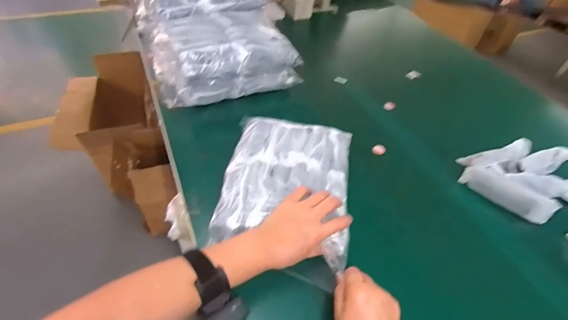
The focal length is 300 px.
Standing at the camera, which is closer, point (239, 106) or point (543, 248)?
point (543, 248)

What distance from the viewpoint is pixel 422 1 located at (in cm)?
204.9

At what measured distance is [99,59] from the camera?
135.7cm

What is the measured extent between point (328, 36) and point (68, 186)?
1477 mm

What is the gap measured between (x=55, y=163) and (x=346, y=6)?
1518 mm

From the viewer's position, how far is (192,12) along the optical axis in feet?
2.355

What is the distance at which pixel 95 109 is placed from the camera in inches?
53.30

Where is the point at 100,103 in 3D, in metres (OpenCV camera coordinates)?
(-0.844, -0.259, 1.378)

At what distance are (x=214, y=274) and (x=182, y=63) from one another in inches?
16.96

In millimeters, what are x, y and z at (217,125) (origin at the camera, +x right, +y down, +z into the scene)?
(-161, -84, 730)

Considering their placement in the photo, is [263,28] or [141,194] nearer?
[263,28]

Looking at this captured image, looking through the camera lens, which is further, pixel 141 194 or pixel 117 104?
pixel 117 104

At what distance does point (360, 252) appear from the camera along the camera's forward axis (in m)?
0.685

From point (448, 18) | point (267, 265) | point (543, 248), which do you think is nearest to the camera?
point (267, 265)

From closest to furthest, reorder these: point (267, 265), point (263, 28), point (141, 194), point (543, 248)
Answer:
point (267, 265), point (543, 248), point (263, 28), point (141, 194)

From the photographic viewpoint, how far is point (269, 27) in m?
0.713

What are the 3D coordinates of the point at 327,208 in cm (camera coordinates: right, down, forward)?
(6.1, 6.9, 42.1)

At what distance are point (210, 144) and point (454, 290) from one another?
0.605 metres

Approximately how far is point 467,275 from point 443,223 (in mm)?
103

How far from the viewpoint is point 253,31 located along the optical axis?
0.695 m

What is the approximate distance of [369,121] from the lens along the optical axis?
78.4 centimetres

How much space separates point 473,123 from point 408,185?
42.4 centimetres

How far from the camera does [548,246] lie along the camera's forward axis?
1.788 feet
